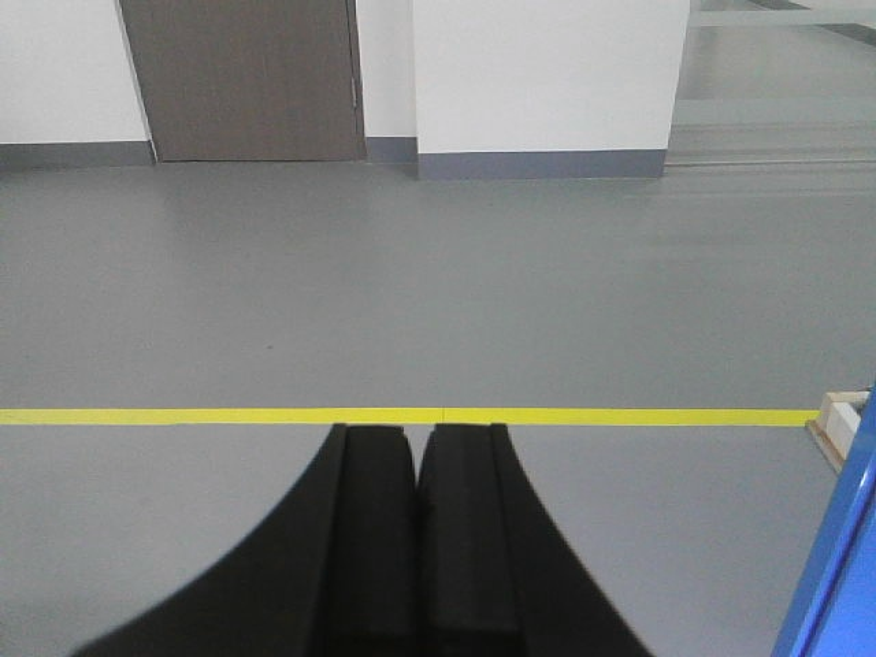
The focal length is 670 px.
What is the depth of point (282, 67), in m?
2.760
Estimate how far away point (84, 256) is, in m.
2.225
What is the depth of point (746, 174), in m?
2.624
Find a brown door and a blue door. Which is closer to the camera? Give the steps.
Brown door: at (248, 81), depth ≈ 280.2 cm
Blue door: at (838, 576), depth ≈ 54.3 cm
Depths: 54.3 < 280.2
Closer: blue door
